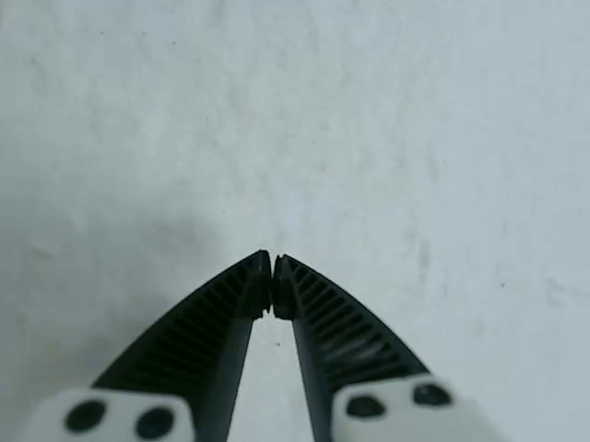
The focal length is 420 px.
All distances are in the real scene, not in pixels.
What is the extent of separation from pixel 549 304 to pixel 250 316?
18.8cm

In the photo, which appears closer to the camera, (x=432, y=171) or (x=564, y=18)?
(x=432, y=171)

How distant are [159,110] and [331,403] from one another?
0.121 metres

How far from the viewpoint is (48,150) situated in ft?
0.459

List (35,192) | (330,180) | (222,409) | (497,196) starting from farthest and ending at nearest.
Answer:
(497,196)
(330,180)
(35,192)
(222,409)

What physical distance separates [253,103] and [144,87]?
0.139ft

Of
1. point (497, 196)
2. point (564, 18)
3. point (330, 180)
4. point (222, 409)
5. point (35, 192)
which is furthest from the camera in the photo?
point (564, 18)

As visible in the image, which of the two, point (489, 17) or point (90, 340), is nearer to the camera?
point (90, 340)

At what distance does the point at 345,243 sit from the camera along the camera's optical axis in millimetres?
180

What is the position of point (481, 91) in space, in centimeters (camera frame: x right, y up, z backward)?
(10.2, 6.5, -22.3)

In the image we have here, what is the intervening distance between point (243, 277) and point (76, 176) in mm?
70

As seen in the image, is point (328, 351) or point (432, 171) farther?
point (432, 171)

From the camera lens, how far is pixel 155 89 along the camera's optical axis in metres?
0.156

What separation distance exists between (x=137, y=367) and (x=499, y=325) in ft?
0.605

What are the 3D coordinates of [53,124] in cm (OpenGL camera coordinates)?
(-7.9, 3.0, -14.1)

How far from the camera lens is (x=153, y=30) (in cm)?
15.9

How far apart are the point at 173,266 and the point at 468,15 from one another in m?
0.202

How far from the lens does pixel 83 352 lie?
137mm

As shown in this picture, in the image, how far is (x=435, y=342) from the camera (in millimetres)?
193

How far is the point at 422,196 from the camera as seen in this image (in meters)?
0.200

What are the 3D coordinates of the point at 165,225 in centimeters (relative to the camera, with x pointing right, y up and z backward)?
(-4.5, -0.4, -15.2)

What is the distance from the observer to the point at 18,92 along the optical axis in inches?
5.46

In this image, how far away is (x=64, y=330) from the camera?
0.135m
